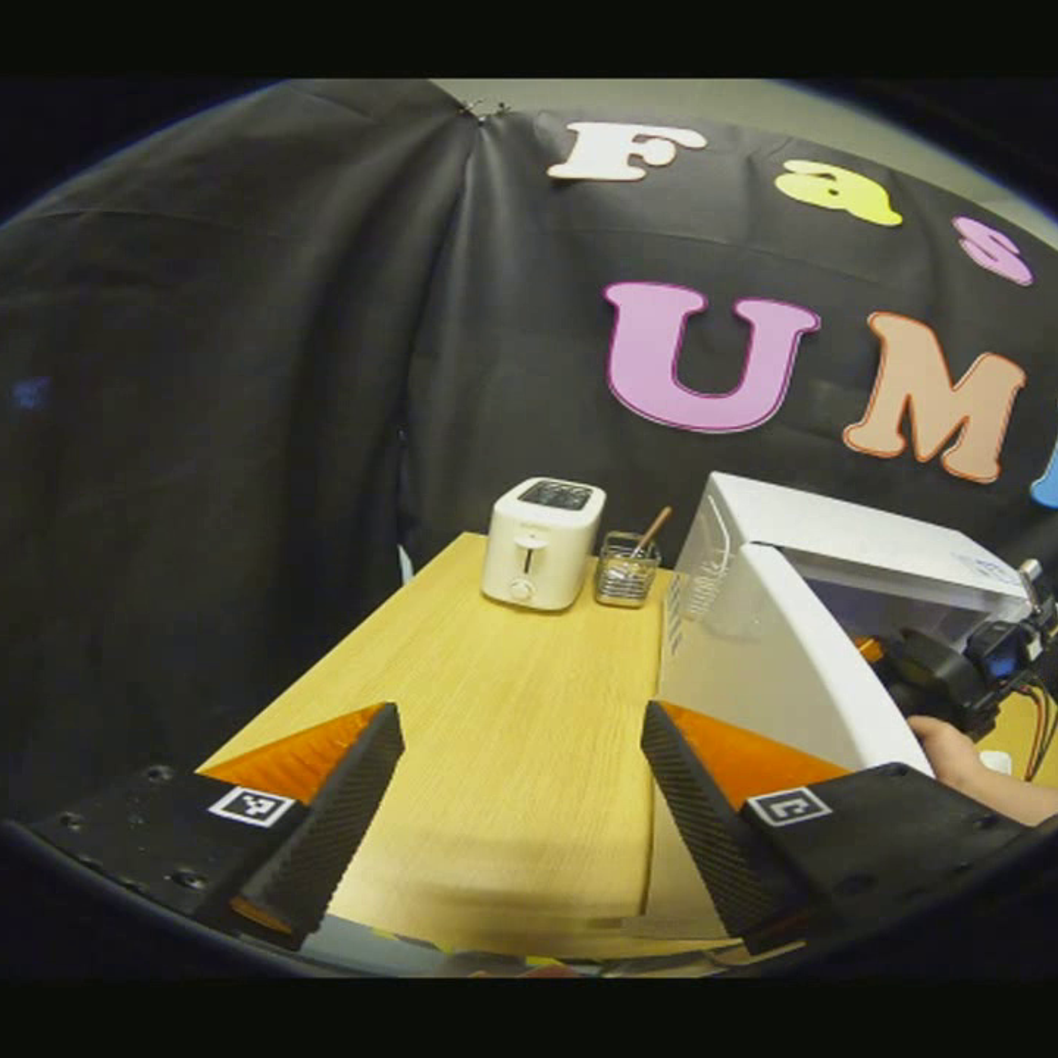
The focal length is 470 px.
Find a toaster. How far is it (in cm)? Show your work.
Position in the image: (542, 531)
Edge pixels: (488, 530), (590, 553)
Size in the image = √((590 − 488)² + (553 − 530)²) = 105 px
Physical size ≈ 12.4 cm
Distance = focal length × physical size / size in the image = 470 × 12.4 / 105 = 55.5 cm
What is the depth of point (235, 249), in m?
0.354
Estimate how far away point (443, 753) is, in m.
0.332
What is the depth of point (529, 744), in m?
0.359
